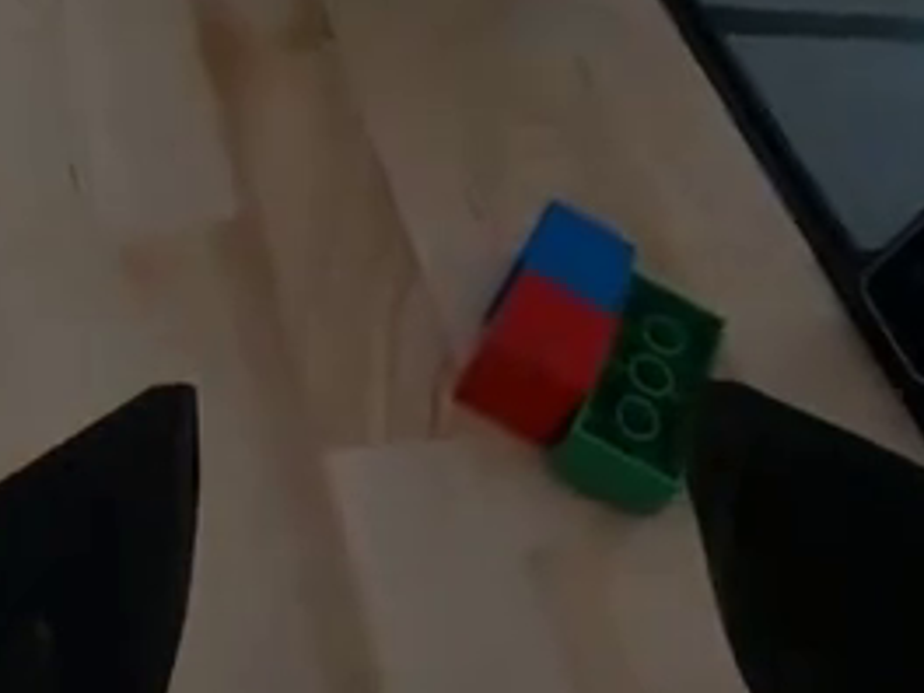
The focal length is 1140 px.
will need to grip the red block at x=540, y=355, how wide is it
0.031 m
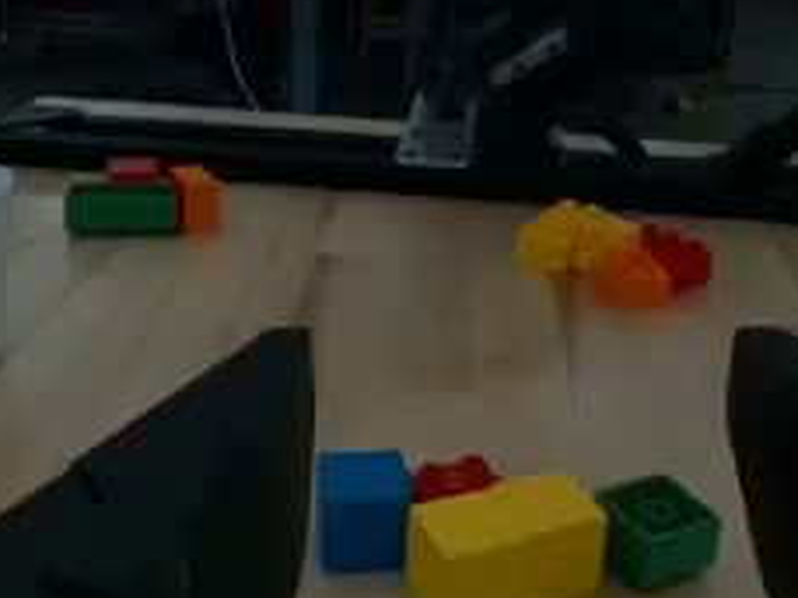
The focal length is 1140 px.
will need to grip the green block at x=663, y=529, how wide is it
0.038 m
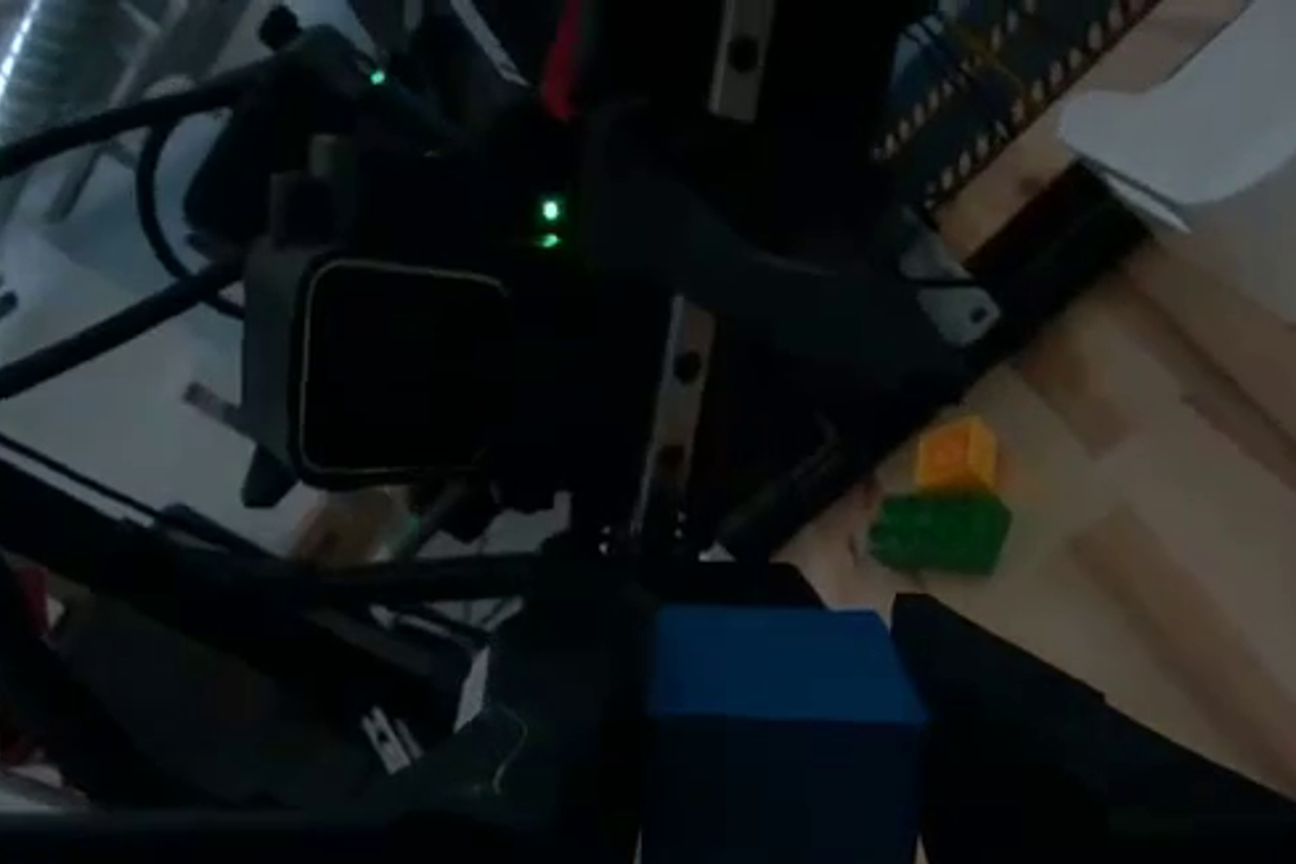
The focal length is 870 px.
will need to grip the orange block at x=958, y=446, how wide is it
0.036 m
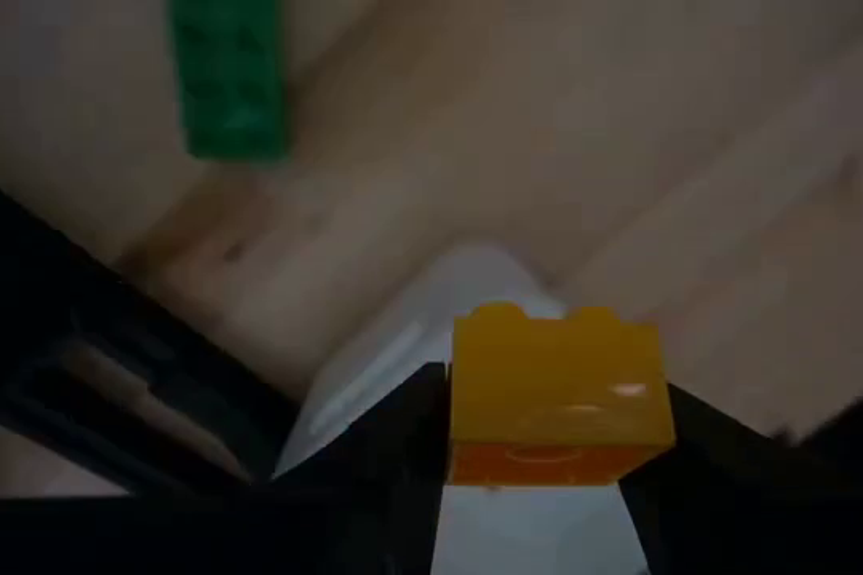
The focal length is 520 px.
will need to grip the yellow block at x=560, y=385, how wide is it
0.031 m
